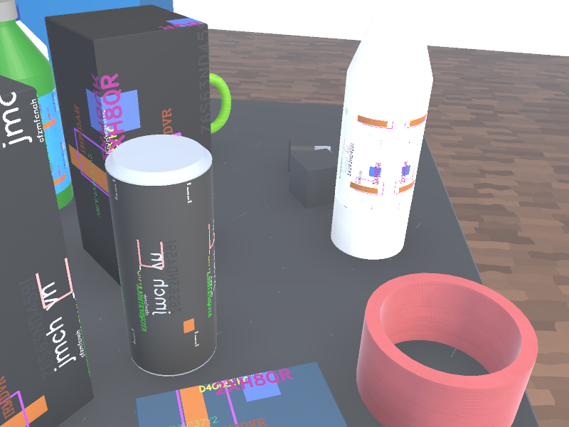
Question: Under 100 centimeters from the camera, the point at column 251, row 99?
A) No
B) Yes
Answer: A)

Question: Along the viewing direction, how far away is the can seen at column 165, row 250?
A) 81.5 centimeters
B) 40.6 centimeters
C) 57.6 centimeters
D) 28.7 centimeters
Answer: D)

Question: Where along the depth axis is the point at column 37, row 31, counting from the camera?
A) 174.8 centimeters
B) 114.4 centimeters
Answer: A)

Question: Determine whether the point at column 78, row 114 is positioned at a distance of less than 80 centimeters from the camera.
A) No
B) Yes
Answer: B)

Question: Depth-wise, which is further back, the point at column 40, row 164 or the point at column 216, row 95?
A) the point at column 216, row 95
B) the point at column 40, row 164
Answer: A)

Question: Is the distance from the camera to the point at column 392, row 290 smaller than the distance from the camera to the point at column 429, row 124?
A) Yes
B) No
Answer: A)

